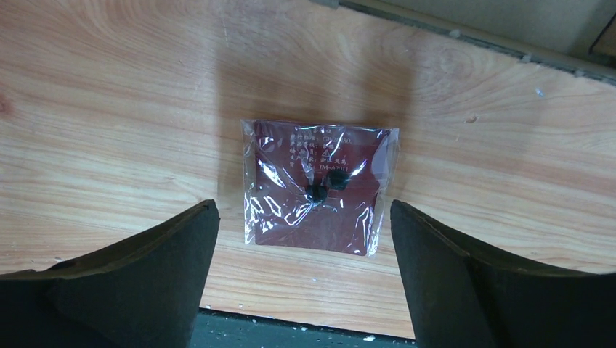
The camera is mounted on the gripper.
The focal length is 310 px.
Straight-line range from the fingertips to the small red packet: 2.5 centimetres.
